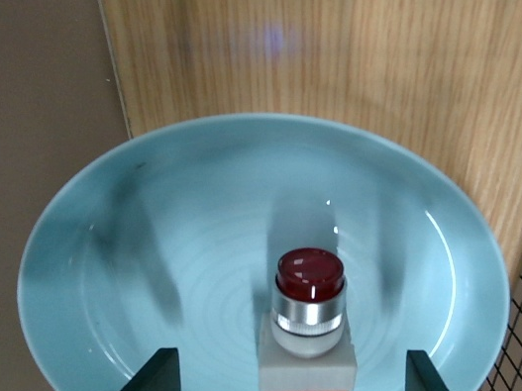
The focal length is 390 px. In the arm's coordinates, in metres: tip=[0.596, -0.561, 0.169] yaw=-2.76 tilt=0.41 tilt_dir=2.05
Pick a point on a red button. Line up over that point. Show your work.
Red button: at (310, 276)
Where the gripper would land: (293, 371)
Error right in the image ≈ 0.009 m
Error up in the image ≈ 0.056 m
Image right, in the arm's axes = (cos(yaw), sin(yaw)) = (cos(-2.76), sin(-2.76)) = (-0.928, -0.372)
Image up, in the arm's axes = (-sin(yaw), cos(yaw)) = (0.372, -0.928)
Move = error right * image right + error up * image up = 0.009 * (-0.928, -0.372) + 0.056 * (0.372, -0.928) = (0.012, -0.055) m
Target = tip + move = (0.596, -0.561) + (0.012, -0.055) = (0.608, -0.616) m
Distance to move = sqrt(0.012^2 + (-0.055)^2) = 0.056 m
Already lined up (within 0.02 m)? 0.056 >= 0.02, so no
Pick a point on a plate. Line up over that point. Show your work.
Plate: at (152, 253)
Where the gripper would land: (293, 371)
Error right in the image ≈ -0.052 m
Error up in the image ≈ 0.054 m
Image right, in the arm's axes = (cos(yaw), sin(yaw)) = (cos(-2.76), sin(-2.76)) = (-0.928, -0.372)
Image up, in the arm's axes = (-sin(yaw), cos(yaw)) = (0.372, -0.928)
Move = error right * image right + error up * image up = -0.052 * (-0.928, -0.372) + 0.054 * (0.372, -0.928) = (0.068, -0.031) m
Target = tip + move = (0.596, -0.561) + (0.068, -0.031) = (0.664, -0.592) m
Distance to move = sqrt(0.068^2 + (-0.031)^2) = 0.075 m
Already lined up (within 0.02 m)? 0.075 >= 0.02, so no
